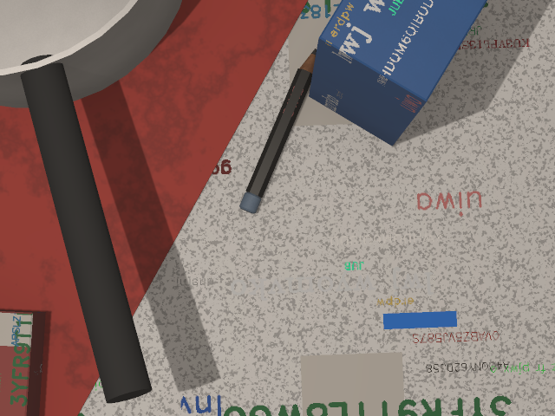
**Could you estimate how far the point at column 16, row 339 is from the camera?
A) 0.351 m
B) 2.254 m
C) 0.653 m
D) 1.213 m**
C

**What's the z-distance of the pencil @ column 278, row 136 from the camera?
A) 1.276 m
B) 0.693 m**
B

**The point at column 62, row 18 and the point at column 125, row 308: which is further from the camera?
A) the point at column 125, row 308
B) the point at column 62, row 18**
B

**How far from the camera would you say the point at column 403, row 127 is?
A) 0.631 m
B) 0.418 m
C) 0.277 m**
A

